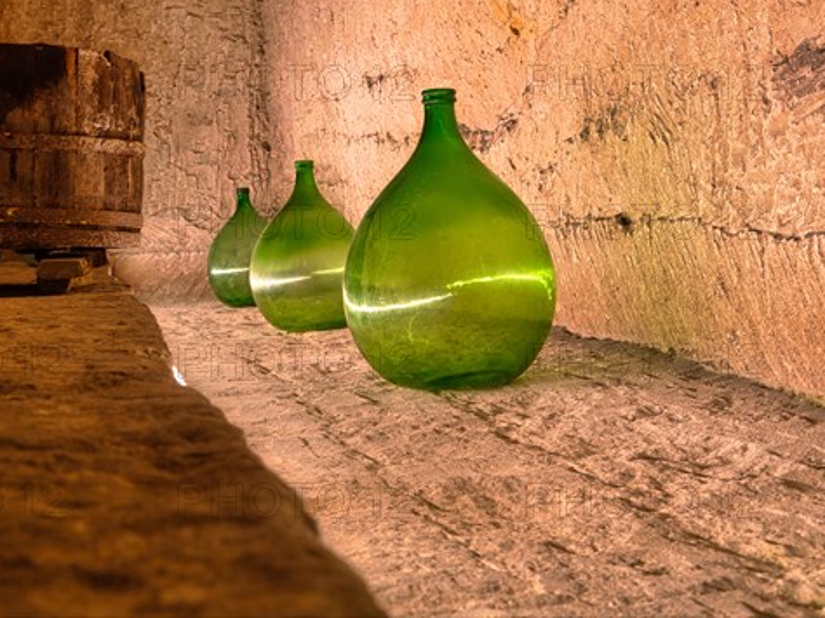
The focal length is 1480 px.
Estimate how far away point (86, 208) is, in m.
3.47
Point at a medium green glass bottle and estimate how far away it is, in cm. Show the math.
Position in the image: (449, 270)
Opposite edges: (435, 89), (456, 385)
Apparent size = √((456 - 435)² + (385 - 89)²) = 297 px
Real size ≈ 54.0 cm
Distance = focal length × real size / apparent size = 1480 × 54.0 / 297 = 269.1 cm
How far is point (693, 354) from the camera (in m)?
2.83
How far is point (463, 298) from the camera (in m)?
2.64
